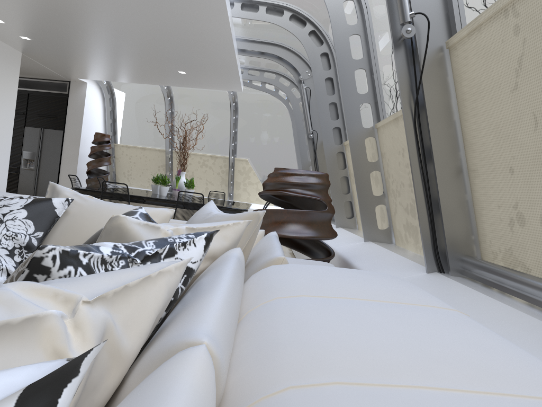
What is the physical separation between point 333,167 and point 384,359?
504 cm

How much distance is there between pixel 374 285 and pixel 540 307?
108cm

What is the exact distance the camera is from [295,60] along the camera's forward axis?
22.9 feet

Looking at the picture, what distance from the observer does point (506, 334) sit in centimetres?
153

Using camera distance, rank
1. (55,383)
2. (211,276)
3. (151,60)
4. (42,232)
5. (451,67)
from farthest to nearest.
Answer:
(151,60) → (451,67) → (42,232) → (211,276) → (55,383)

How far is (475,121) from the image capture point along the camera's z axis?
224 centimetres

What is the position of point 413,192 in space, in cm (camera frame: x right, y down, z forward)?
(101, -8, 332)

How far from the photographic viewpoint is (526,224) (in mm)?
1948

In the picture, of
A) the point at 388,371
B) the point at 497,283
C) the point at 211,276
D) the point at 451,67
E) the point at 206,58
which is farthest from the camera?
the point at 206,58

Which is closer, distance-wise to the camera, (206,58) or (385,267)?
(385,267)

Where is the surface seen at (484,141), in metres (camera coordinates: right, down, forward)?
(0.99, -0.29, 2.19)

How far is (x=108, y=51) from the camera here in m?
7.36

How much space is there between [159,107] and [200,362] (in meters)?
11.0

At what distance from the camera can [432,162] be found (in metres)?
2.52

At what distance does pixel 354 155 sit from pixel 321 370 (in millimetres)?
3583

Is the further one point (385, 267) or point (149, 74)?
point (149, 74)

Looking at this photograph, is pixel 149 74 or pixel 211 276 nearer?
pixel 211 276

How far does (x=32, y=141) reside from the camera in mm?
10558

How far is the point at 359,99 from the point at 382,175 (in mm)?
681

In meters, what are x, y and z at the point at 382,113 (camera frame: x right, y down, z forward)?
(0.95, -0.76, 3.99)

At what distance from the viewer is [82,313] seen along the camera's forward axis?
563 millimetres

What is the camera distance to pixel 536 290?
1.79 metres

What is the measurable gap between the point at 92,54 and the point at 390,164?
592 centimetres
